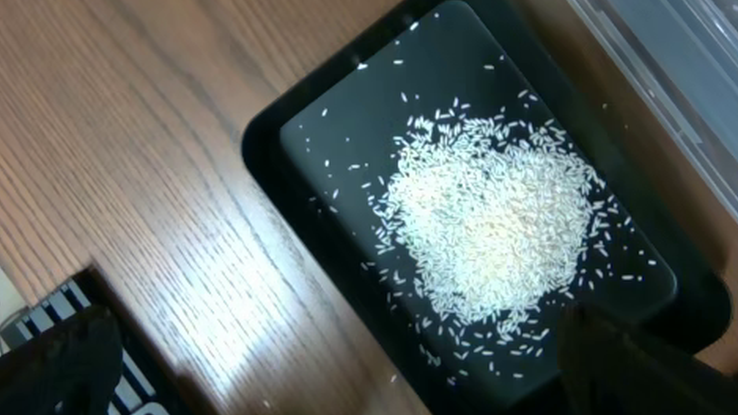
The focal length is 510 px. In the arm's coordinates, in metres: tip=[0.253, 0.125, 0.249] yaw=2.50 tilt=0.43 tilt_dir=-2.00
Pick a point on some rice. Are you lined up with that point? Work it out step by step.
Rice: pixel (496, 220)
Spot straight below the gripper: (368, 183)
Error right in the picture ≈ 0.087 m
Error up in the picture ≈ -0.023 m
Picture right, in the arm's axes = (cos(yaw), sin(yaw)) = (cos(2.50), sin(2.50)) = (-0.801, 0.598)
Picture up, in the arm's axes = (-sin(yaw), cos(yaw)) = (-0.598, -0.801)
Move = error right × picture right + error up × picture up = 0.087 × (-0.801, 0.598) + (-0.023) × (-0.598, -0.801) = (-0.056, 0.070) m
New position = tip + move = (0.253, 0.125) + (-0.056, 0.070) = (0.197, 0.195) m
Length of the move = √((-0.056)² + 0.070²) = 0.090 m
Lined up (within 0.02 m)? 0.090 ≥ 0.02, so no
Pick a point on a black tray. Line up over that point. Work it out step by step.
Black tray: pixel (299, 134)
Spot straight below the gripper: (368, 183)
Error right in the picture ≈ -0.048 m
Error up in the picture ≈ 0.034 m
Picture right, in the arm's axes = (cos(yaw), sin(yaw)) = (cos(2.50), sin(2.50)) = (-0.801, 0.598)
Picture up, in the arm's axes = (-sin(yaw), cos(yaw)) = (-0.598, -0.801)
Move = error right × picture right + error up × picture up = -0.048 × (-0.801, 0.598) + 0.034 × (-0.598, -0.801) = (0.018, -0.056) m
New position = tip + move = (0.253, 0.125) + (0.018, -0.056) = (0.271, 0.069) m
Length of the move = √(0.018² + (-0.056)²) = 0.059 m
Already lined up (within 0.02 m)? 0.059 ≥ 0.02, so no
